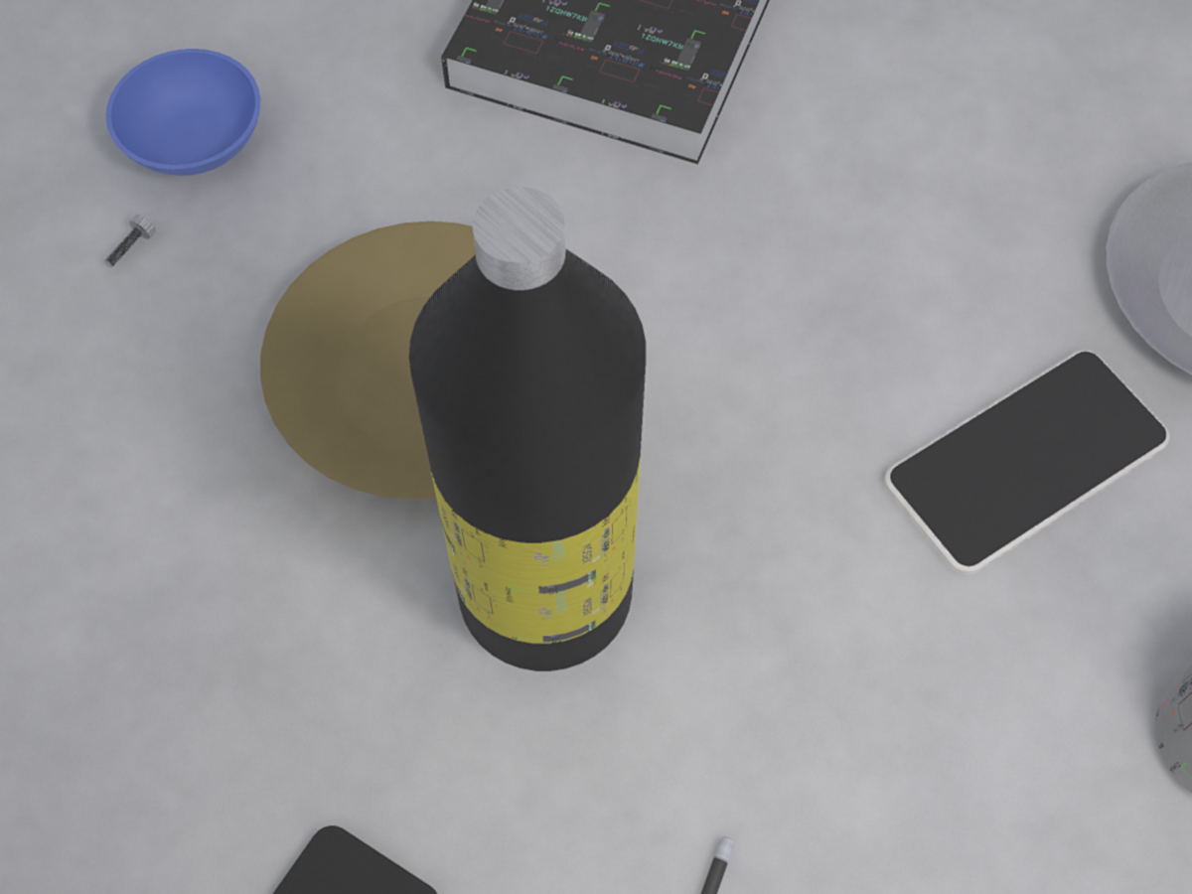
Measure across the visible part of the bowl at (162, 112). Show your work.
True span ≈ 8.6 cm
Edges: (106, 112), (258, 112)
Apparent span = 258 − 106 = 152 px
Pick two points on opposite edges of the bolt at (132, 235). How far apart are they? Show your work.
True span ≈ 3.4 cm
Edges: (105, 263), (148, 220)
Apparent span = √((148 − 105)² + (263 − 220)²) = 61 px
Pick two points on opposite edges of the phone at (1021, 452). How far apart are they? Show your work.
True span ≈ 7.0 cm
Edges: (990, 404), (1063, 514)
Apparent span = √((1063 − 990)² + (514 − 404)²) = 132 px
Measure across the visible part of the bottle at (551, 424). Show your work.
True span ≈ 8.4 cm
Edges: (427, 451), (642, 406)
Apparent span = √((642 − 427)² + (451 − 406)²) = 220 px
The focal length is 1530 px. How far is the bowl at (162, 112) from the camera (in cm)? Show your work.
Distance from the camera = focal length × true span ÷ apparent span = 1530 × 8.6 ÷ 152 = 86.6 cm
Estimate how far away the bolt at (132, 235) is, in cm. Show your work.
Distance from the camera = focal length × true span ÷ apparent span = 1530 × 3.4 ÷ 61 = 85.3 cm
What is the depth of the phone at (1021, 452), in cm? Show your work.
Distance from the camera = focal length × true span ÷ apparent span = 1530 × 7.0 ÷ 132 = 81.1 cm
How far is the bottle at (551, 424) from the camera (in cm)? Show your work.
Distance from the camera = focal length × true span ÷ apparent span = 1530 × 8.4 ÷ 220 = 58.4 cm
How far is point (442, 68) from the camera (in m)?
0.907
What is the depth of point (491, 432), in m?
0.543
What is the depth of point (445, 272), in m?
0.849
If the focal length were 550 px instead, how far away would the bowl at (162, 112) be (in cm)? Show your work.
Distance from the camera = focal length × true span ÷ apparent span = 550 × 8.6 ÷ 152 = 31.1 cm
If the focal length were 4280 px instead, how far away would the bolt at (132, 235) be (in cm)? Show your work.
Distance from the camera = focal length × true span ÷ apparent span = 4280 × 3.4 ÷ 61 = 238.6 cm
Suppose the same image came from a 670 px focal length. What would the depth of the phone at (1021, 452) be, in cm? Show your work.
Distance from the camera = focal length × true span ÷ apparent span = 670 × 7.0 ÷ 132 = 35.5 cm
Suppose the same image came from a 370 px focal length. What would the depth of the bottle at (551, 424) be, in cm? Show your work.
Distance from the camera = focal length × true span ÷ apparent span = 370 × 8.4 ÷ 220 = 14.1 cm
